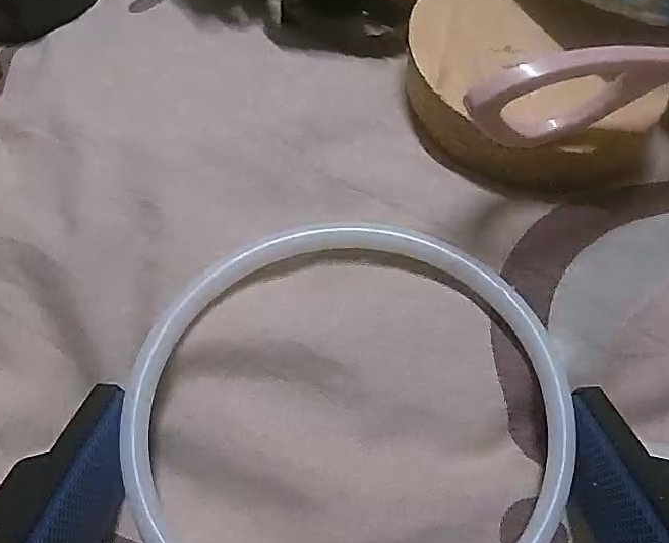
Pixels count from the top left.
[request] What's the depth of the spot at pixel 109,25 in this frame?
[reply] 16.0 cm
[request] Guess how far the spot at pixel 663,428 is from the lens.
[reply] 10.6 cm
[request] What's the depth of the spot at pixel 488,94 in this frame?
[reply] 10.1 cm
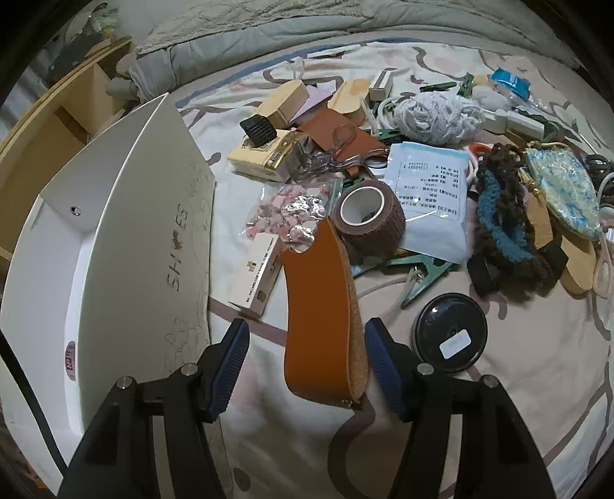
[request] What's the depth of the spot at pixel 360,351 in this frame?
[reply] 11.8 cm
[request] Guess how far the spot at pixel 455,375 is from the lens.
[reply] 11.1 cm
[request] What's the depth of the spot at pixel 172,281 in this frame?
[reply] 12.5 cm
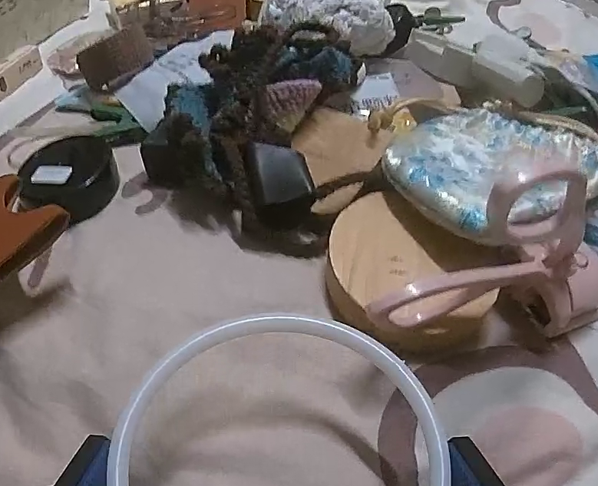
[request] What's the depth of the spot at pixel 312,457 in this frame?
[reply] 12.9 cm
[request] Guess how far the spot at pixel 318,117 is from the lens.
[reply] 21.3 cm
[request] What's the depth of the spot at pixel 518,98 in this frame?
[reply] 22.0 cm
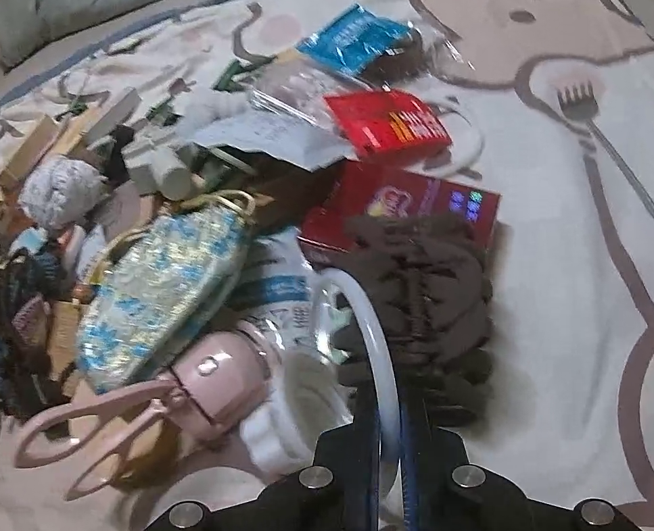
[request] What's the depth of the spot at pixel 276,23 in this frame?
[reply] 35.5 cm
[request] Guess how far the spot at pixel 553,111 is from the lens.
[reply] 23.5 cm
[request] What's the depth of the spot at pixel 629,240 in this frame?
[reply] 17.6 cm
